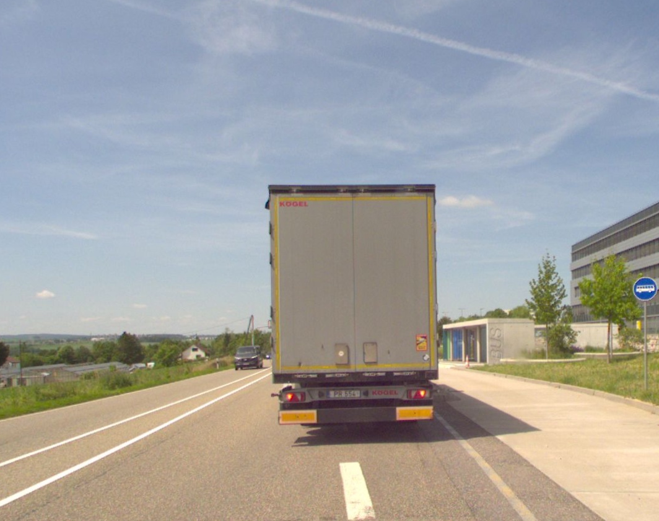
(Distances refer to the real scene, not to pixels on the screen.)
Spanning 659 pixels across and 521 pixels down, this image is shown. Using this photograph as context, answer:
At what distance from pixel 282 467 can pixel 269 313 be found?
7.88 ft

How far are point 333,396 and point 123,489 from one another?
3.44m

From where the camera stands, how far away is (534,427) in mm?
10132

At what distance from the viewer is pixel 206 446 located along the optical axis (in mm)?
9246

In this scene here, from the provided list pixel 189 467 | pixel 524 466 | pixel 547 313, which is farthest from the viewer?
pixel 547 313

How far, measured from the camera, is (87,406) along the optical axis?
781 inches

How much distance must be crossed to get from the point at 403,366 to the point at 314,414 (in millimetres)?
1536

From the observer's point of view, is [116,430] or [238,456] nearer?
[238,456]

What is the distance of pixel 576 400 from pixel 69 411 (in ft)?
47.3

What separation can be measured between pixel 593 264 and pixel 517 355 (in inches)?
590

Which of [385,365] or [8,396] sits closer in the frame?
[385,365]

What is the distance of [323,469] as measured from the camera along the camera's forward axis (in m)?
7.23

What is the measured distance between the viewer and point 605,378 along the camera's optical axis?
1802cm

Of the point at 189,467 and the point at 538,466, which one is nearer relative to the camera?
the point at 538,466

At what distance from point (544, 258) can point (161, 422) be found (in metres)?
25.8

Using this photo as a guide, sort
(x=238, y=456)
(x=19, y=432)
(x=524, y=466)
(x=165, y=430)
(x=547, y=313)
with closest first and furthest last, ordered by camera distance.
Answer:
1. (x=524, y=466)
2. (x=238, y=456)
3. (x=165, y=430)
4. (x=19, y=432)
5. (x=547, y=313)

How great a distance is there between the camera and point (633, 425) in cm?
1004

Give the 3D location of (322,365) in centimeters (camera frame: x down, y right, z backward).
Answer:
(157, -7, -896)

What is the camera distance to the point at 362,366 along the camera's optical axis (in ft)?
29.3

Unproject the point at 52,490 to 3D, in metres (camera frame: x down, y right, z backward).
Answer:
(2.54, -3.02, -6.78)

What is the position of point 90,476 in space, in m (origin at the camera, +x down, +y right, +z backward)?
(2.64, -2.90, -7.51)

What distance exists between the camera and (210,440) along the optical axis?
1001 cm

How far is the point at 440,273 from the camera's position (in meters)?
9.26
